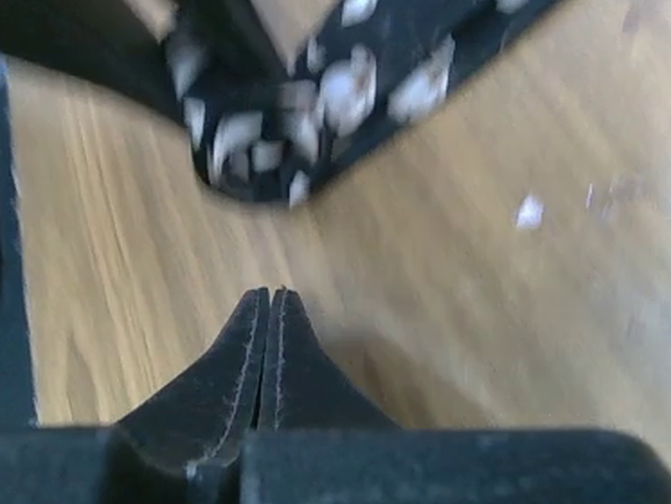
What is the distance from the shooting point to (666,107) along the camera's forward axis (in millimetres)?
141

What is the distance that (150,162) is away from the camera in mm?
218

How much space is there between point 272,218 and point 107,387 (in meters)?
0.066

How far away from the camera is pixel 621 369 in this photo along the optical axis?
0.129 meters

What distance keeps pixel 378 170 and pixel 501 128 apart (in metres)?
0.031

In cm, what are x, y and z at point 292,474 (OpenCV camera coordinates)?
(-0.2, 1.0, 3.3)

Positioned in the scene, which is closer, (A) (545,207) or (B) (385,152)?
(A) (545,207)

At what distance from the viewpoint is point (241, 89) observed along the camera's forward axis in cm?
15.0

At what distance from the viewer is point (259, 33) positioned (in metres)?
0.161

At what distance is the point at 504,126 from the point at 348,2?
54mm

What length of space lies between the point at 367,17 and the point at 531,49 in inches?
1.60

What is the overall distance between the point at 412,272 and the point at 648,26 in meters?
0.072

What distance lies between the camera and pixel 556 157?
15.0 cm

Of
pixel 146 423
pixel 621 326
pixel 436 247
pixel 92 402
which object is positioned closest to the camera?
pixel 146 423

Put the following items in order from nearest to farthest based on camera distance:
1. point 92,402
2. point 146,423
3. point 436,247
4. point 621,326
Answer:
1. point 146,423
2. point 621,326
3. point 436,247
4. point 92,402

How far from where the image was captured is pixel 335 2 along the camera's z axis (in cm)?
18.3

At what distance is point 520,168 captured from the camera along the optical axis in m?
0.153

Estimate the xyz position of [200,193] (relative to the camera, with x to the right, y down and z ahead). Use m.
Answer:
(-0.039, -0.017, 0.201)

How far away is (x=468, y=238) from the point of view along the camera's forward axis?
0.503 ft

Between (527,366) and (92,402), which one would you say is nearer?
(527,366)

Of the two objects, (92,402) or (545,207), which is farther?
(92,402)

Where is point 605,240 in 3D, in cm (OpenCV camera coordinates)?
(5.2, -0.2, 13.8)

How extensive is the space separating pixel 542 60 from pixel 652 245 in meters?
0.050
